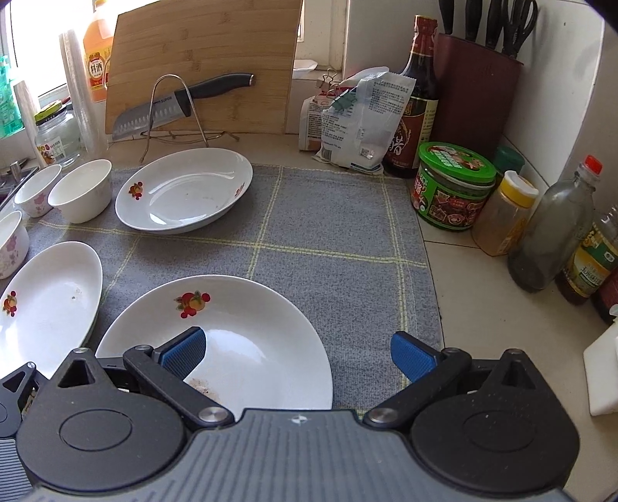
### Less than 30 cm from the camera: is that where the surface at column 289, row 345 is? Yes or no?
Yes.

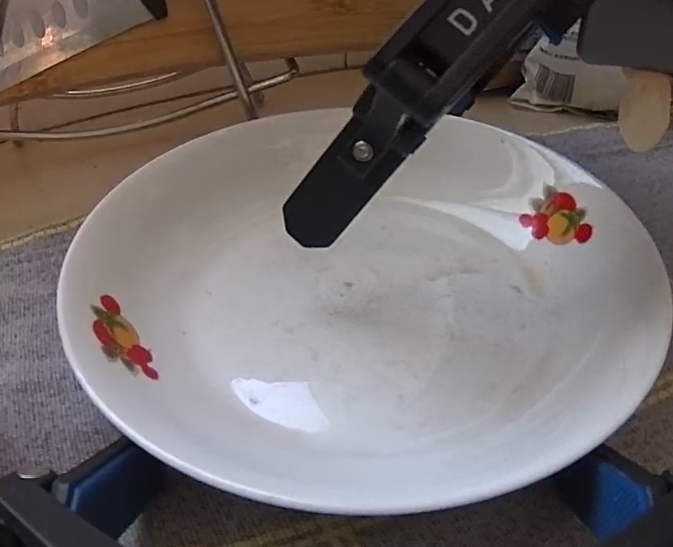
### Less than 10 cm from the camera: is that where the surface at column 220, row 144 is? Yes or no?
No.

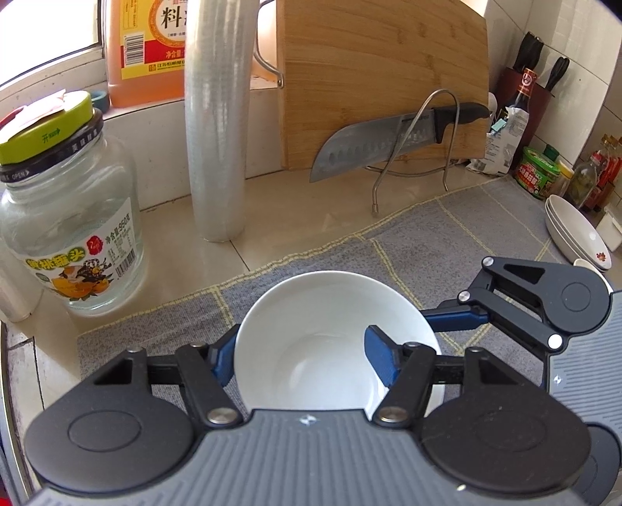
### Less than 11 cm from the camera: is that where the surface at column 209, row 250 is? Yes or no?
No.

